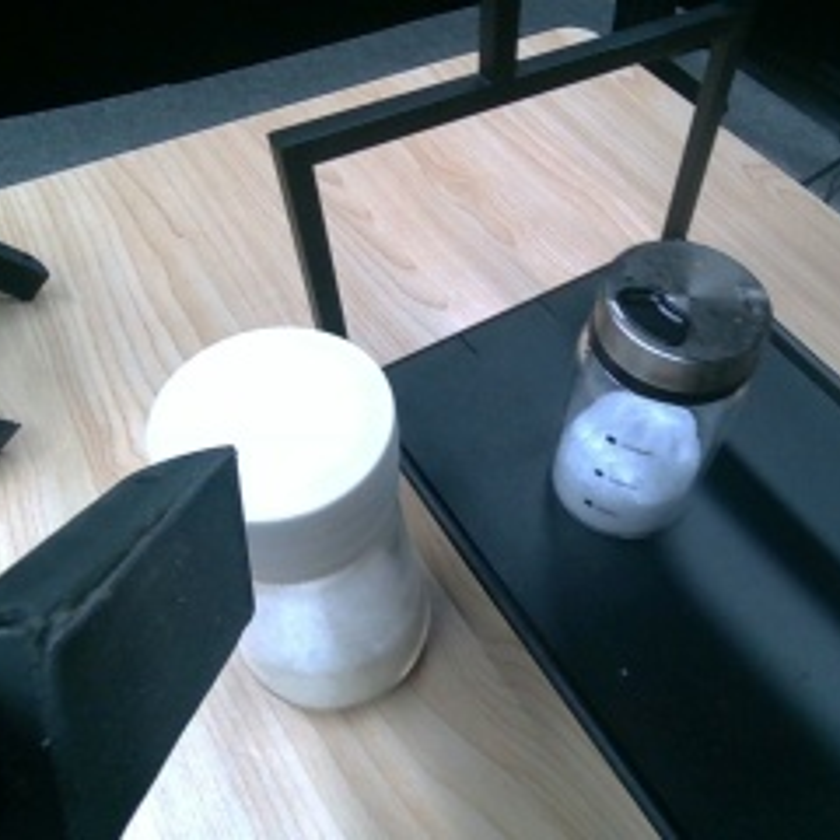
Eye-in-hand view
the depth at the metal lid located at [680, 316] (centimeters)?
approx. 23.0 centimeters
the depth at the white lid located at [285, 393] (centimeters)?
approx. 17.7 centimeters
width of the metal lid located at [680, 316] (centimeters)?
approx. 5.0 centimeters
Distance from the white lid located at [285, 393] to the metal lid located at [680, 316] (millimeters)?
approx. 119 millimeters
